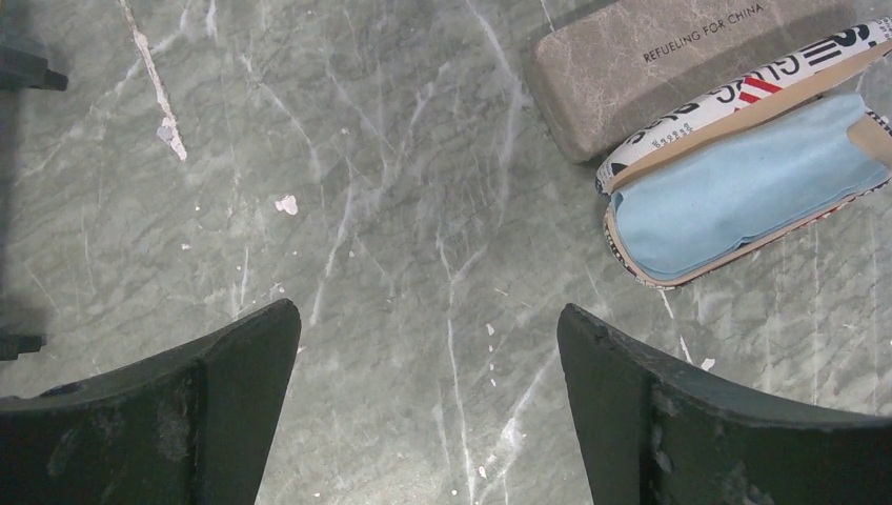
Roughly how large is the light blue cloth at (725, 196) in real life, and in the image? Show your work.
Physical size: about 13.3 cm
Edges: (622, 244), (849, 139)
Apparent size = sqrt((849 - 622)^2 + (244 - 139)^2) = 250 px
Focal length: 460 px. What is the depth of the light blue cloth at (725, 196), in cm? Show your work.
Depth = focal length * physical size / apparent size = 460 * 13.3 / 250 = 24.5 cm
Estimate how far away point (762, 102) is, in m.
0.196
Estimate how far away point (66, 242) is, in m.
0.259
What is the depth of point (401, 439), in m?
0.260
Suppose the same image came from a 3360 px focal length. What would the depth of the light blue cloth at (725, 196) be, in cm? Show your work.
Depth = focal length * physical size / apparent size = 3360 * 13.3 / 250 = 178.8 cm
